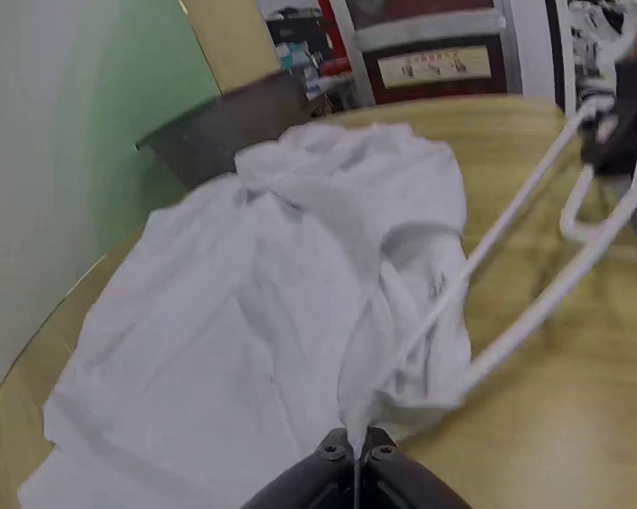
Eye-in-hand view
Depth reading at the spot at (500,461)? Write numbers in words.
One hundred eight millimetres
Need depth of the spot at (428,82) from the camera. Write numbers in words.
One thousand eighty-seven millimetres
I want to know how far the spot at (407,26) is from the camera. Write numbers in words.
Nine hundred seventy-nine millimetres
